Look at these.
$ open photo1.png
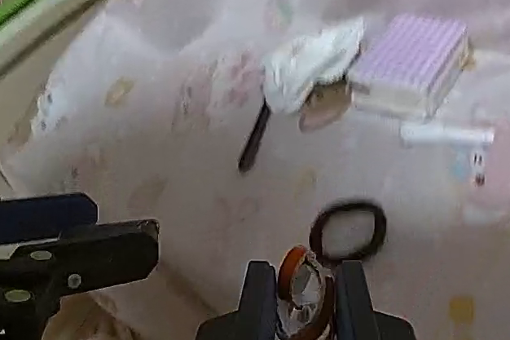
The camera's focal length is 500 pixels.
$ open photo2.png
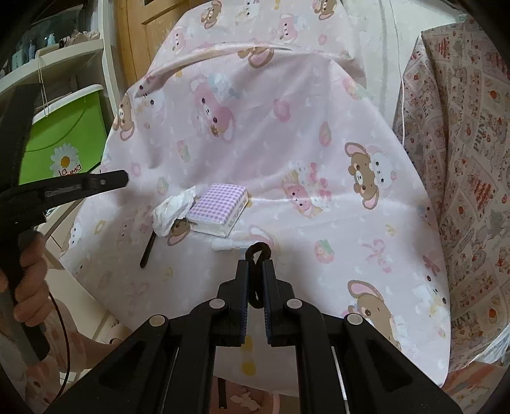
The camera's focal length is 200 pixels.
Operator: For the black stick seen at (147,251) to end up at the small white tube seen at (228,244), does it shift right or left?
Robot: Right
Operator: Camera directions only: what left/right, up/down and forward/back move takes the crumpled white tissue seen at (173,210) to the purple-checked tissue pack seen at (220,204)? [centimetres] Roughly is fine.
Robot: Right by 7 centimetres, up by 1 centimetre and back by 1 centimetre
